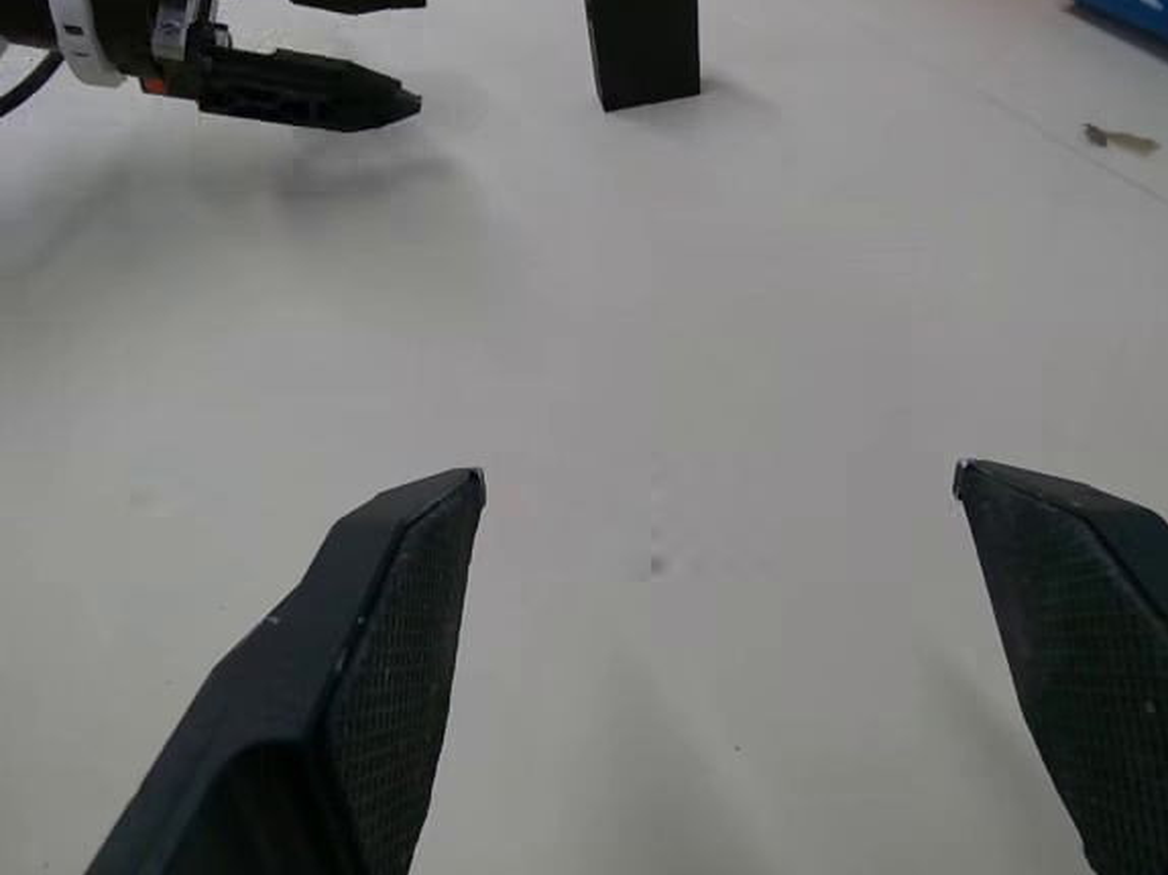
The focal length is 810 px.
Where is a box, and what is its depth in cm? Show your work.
Pixel: (641, 29)
Edge pixels: (588, 37), (699, 21)
Apparent span = √((699 − 588)² + (37 − 21)²) = 112 px
Actual span ≈ 4.5 cm
Depth = focal length × actual span / apparent span = 810 × 4.5 / 112 = 32.5 cm
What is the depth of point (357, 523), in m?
0.08
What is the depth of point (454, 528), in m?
0.09
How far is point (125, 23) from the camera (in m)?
0.27
